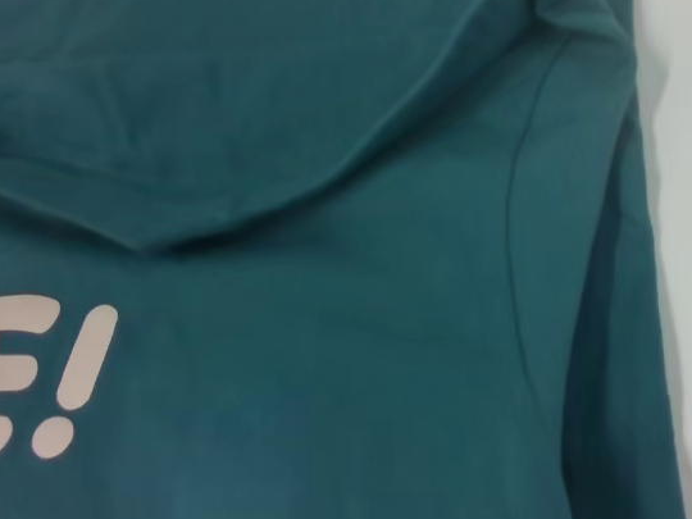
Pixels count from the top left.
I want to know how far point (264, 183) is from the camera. Looks like 11.1 in.
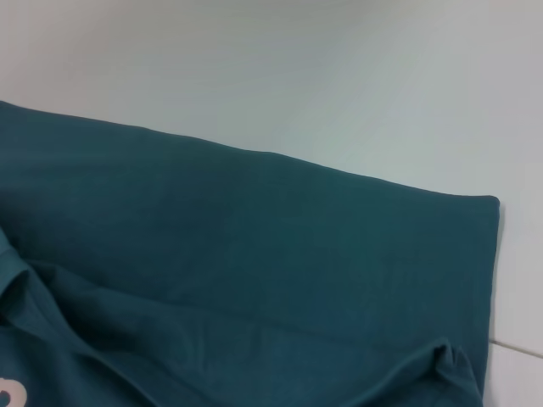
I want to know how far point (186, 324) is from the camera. Looks like 14.9 in.
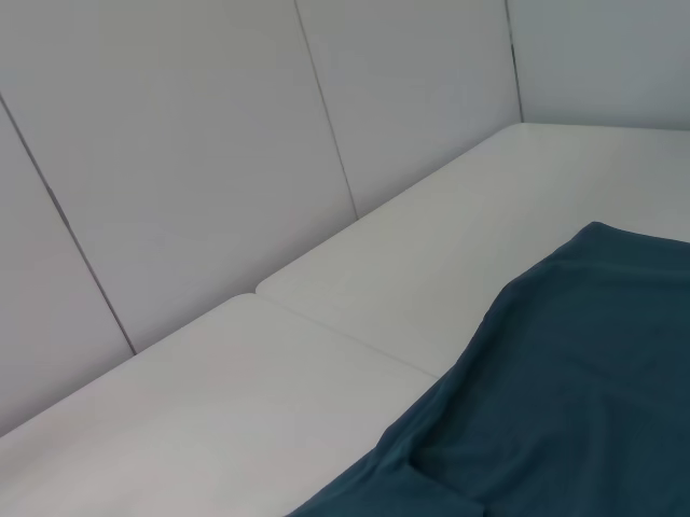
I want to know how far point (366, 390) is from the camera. Looks like 25.4 in.
